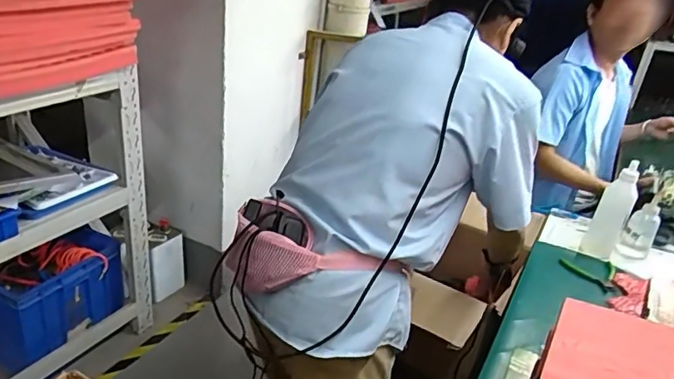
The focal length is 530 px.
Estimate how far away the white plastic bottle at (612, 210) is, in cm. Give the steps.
Edges: (637, 160), (593, 257)
Real span ≈ 24.4 cm
Apparent span = √((637 − 593)² + (257 − 160)²) = 107 px
Depth = focal length × real span / apparent span = 530 × 24.4 / 107 = 120.9 cm
